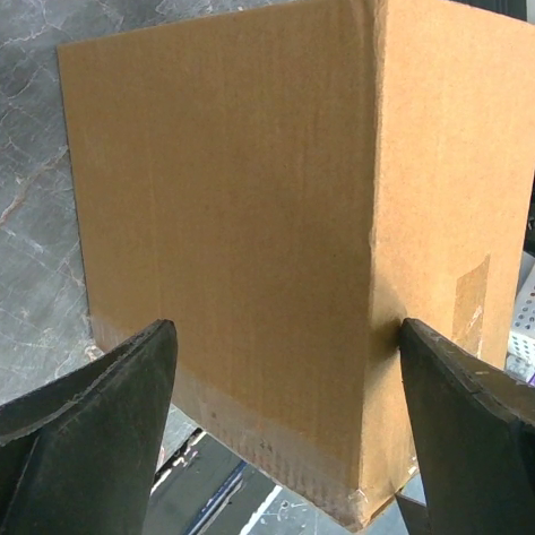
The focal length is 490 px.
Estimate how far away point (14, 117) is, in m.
0.230
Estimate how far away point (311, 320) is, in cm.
14.5
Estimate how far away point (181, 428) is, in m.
0.350
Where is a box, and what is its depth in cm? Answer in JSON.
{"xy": [305, 134], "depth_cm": 13.1}
